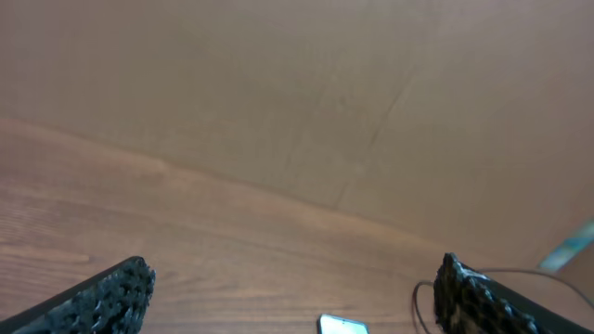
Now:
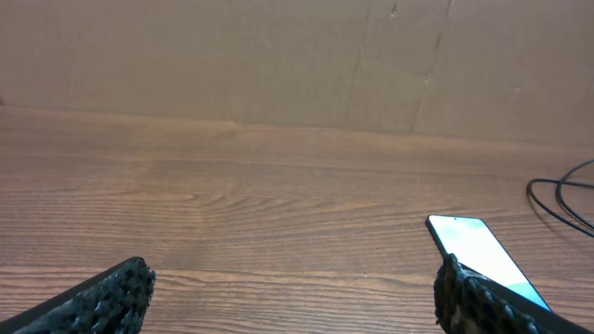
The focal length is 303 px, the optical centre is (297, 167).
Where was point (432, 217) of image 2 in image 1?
[323, 318]
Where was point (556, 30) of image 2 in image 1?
[466, 154]
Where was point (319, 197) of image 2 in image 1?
[225, 277]
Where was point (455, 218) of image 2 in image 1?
[343, 321]
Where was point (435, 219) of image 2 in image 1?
[326, 321]
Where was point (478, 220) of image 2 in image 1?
[363, 326]
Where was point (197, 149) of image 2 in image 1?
[112, 193]
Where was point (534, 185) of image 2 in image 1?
[420, 288]
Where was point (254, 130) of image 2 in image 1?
[183, 177]
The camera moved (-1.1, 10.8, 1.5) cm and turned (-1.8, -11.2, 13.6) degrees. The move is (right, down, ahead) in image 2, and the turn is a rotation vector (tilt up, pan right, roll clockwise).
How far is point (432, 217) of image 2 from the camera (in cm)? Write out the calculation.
Match in image 1: (323, 318)
Lens distortion: small
Corrected for the turn = (323, 318) rotated by (1.8, 11.2, -13.6) degrees = (419, 296)
Shift in y = 296 − 217 = 79 px
Pixels from centre = 296 − 167 = 129 px
Depth = (focal length × move down − pixels from centre × move ahead) ÷ shift = (303 × 10.8 − 129 × 1.5) ÷ 79 = (3272.4 − 193.5) ÷ 79 = 3078.9 ÷ 79 = 39.0 cm
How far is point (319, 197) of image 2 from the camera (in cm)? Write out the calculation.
Match in image 1: (225, 277)
Lens distortion: small
Corrected for the turn = (225, 277) rotated by (1.8, 11.2, -13.6) degrees = (311, 271)
Shift in y = 271 − 197 = 74 px
Pixels from centre = 271 − 167 = 104 px
Depth = (focal length × move down − pixels from centre × move ahead) ÷ shift = (303 × 10.8 − 104 × 1.5) ÷ 74 = (3272.4 − 156) ÷ 74 = 3116.4 ÷ 74 = 42.1 cm
